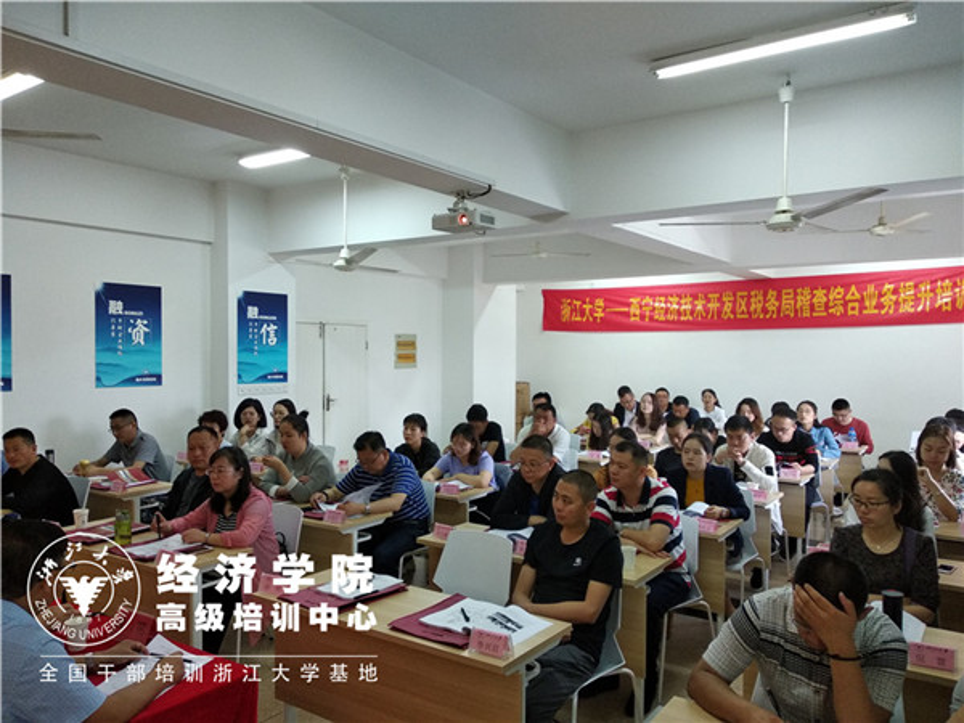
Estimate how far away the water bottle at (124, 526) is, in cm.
365.5
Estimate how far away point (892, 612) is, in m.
2.314
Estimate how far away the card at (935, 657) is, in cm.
213.9
